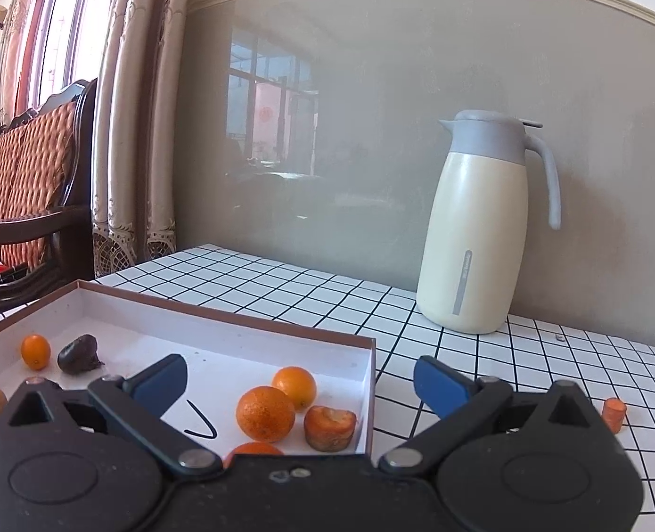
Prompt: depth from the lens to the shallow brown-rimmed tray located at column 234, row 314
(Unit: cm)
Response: 31.2 cm

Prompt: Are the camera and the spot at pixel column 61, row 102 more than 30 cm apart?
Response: yes

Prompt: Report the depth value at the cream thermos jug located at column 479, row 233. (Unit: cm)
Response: 38.2 cm

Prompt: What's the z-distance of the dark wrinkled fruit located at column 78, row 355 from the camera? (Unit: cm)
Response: 24.1 cm

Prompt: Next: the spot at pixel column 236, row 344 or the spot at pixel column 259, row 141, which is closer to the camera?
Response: the spot at pixel column 236, row 344

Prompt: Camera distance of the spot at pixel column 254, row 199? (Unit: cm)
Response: 65.4 cm

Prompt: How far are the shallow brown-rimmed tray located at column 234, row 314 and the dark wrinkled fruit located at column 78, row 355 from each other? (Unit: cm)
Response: 15.1 cm

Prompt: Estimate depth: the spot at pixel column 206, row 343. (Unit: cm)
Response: 31.7 cm

